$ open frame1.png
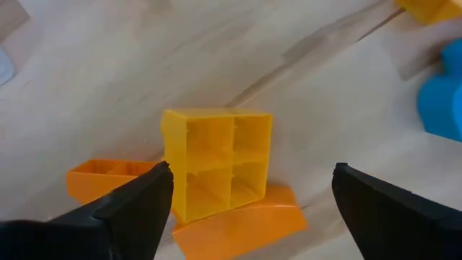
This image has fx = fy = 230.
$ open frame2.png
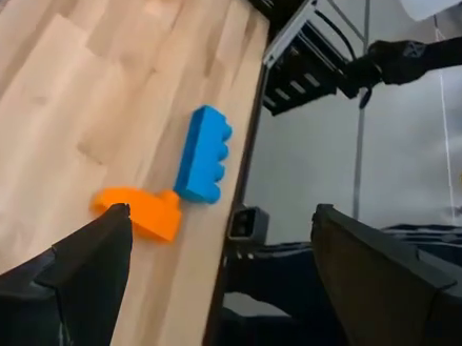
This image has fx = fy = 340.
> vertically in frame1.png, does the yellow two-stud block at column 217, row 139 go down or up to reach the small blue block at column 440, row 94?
up
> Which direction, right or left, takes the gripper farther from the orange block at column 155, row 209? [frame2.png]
right
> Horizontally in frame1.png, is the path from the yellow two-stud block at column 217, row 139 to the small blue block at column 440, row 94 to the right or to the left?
right
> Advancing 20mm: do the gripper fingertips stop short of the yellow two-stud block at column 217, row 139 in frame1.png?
yes
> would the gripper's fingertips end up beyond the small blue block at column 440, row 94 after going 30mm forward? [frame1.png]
no
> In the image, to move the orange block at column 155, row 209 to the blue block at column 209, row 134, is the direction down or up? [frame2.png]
up
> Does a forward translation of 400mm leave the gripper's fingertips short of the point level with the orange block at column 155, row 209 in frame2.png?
no
